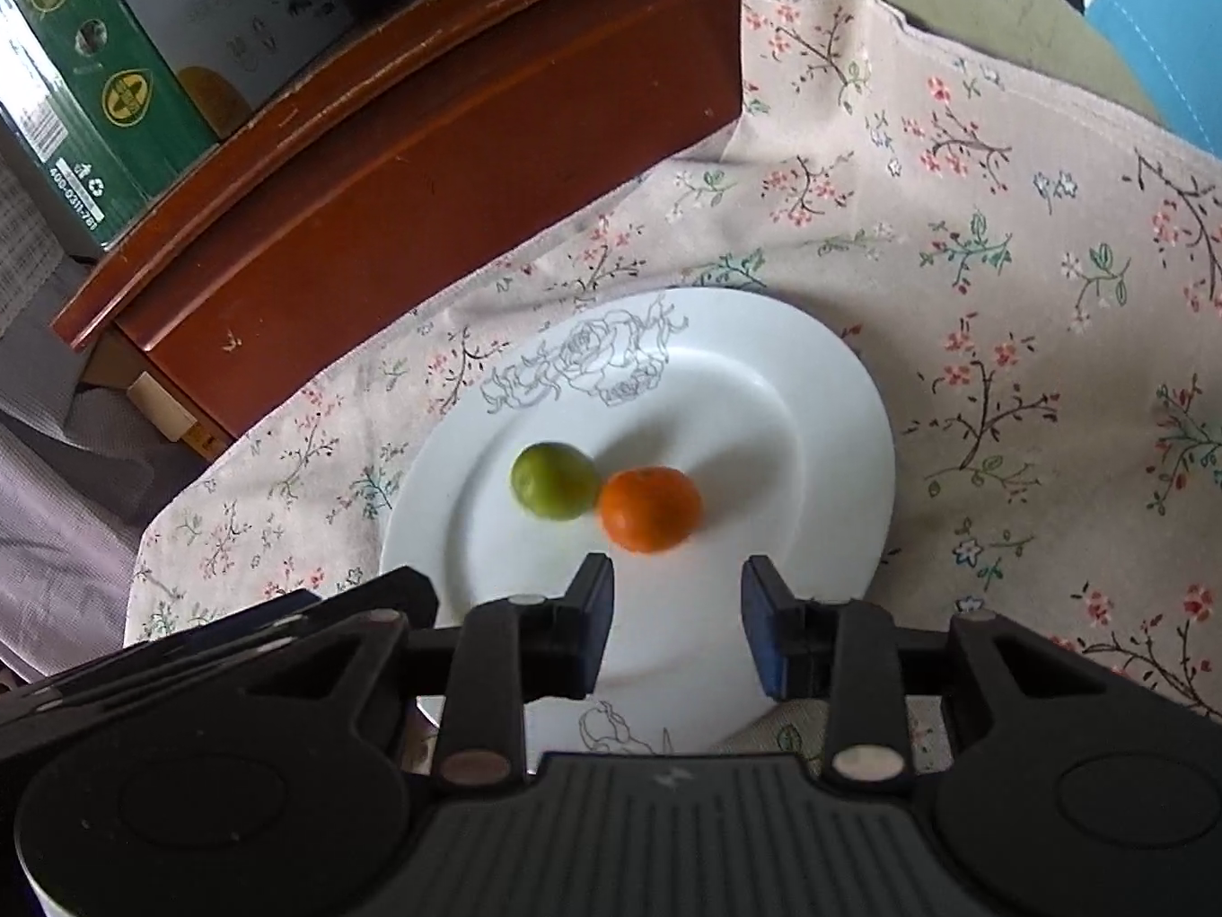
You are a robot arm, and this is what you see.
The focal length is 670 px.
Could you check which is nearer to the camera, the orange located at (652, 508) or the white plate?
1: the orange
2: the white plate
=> 1
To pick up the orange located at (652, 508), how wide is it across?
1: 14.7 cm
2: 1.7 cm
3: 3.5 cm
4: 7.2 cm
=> 3
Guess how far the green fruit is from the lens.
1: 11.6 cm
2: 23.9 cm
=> 2
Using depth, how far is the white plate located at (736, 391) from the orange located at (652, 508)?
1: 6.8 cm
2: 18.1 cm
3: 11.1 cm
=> 1
